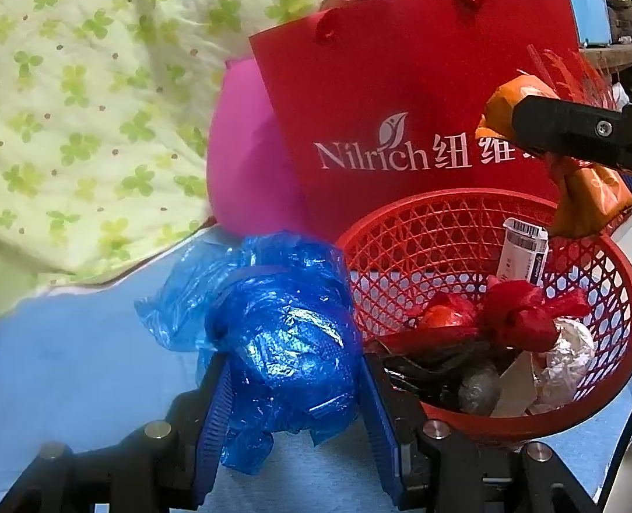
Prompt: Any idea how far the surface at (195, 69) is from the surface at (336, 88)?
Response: 24.9 in

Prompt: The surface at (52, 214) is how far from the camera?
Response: 32.2 in

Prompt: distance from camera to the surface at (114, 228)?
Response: 34.1 in

